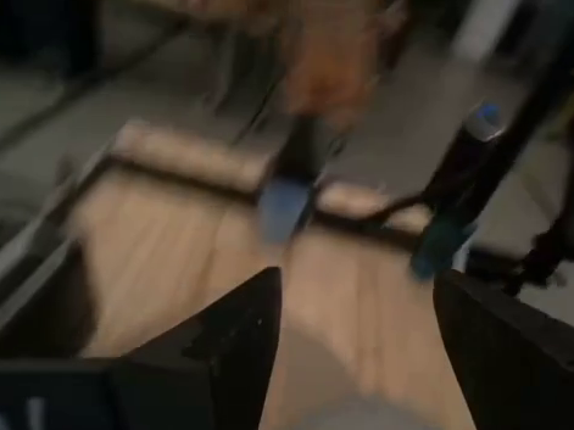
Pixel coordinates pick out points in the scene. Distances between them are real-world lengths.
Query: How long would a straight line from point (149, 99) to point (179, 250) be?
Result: 103.3 inches
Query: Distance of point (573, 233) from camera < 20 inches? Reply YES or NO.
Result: NO
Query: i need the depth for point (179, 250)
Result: 28.3 inches
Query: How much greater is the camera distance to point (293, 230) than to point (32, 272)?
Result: 14.0 inches
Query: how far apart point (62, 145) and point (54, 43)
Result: 33.9 inches
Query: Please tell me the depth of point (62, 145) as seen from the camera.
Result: 93.6 inches
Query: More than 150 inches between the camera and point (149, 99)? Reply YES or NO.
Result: NO
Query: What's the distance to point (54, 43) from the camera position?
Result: 108.4 inches
